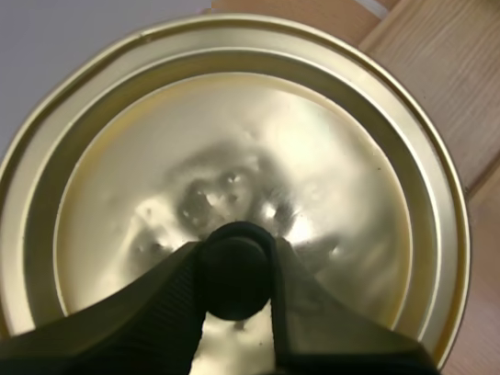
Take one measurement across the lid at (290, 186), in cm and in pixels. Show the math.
Physical size ≈ 16.2 cm
Edge pixels: (0, 169), (462, 197)
Size in the image = √((462 − 0)² + (197 − 169)²) = 463 px
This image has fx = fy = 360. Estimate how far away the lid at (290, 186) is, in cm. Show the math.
Depth = focal length × physical size ÷ size in the image = 360 × 16.2 ÷ 463 = 12.6 cm
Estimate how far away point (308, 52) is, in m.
0.13
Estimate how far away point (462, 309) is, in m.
0.13
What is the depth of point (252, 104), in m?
0.14
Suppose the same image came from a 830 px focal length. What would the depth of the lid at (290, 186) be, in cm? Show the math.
Depth = focal length × physical size ÷ size in the image = 830 × 16.2 ÷ 463 = 29.0 cm
